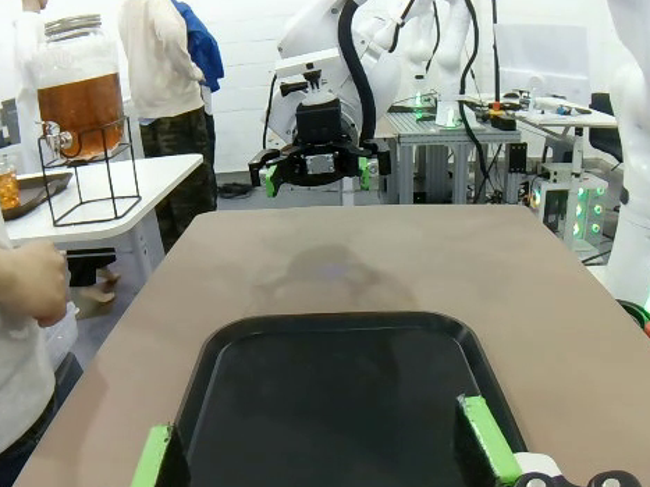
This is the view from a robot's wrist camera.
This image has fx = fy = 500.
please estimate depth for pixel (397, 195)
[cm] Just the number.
247.7
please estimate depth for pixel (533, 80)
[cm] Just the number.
214.8
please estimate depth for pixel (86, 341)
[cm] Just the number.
214.2
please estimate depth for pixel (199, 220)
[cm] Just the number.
85.1
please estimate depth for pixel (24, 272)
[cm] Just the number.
43.0
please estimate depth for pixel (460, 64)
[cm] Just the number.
214.7
